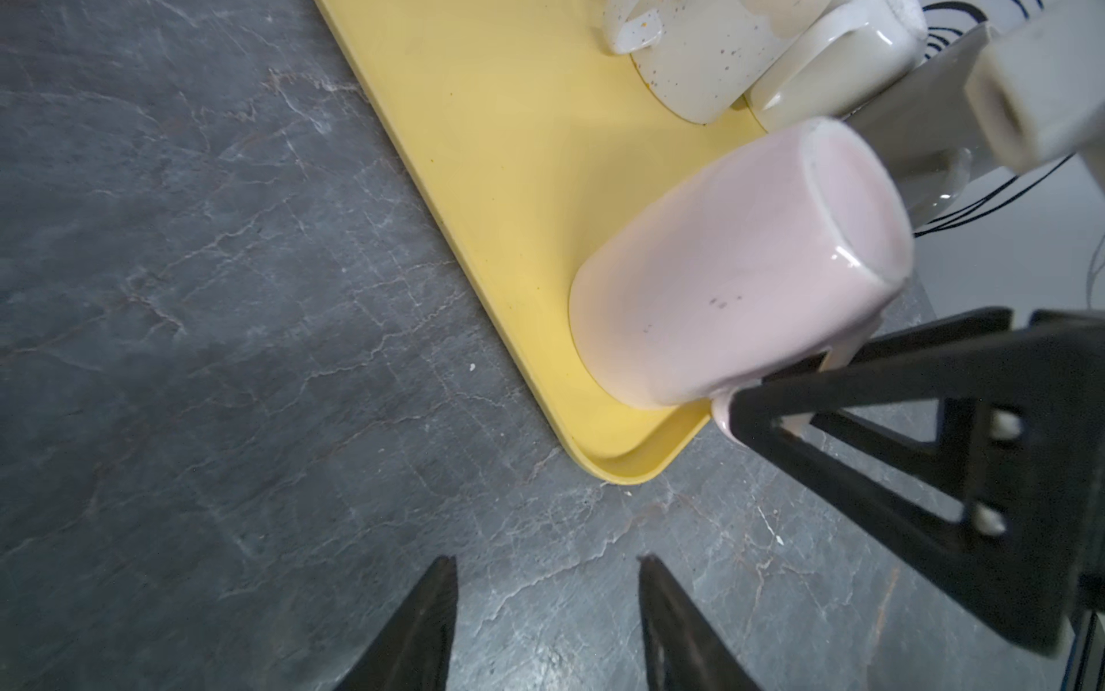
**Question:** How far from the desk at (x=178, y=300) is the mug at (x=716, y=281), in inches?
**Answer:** ~6.7in

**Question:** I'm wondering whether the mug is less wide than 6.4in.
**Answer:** Yes

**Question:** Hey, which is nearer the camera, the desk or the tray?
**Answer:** The desk

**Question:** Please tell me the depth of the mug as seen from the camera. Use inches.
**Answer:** ~4.9in

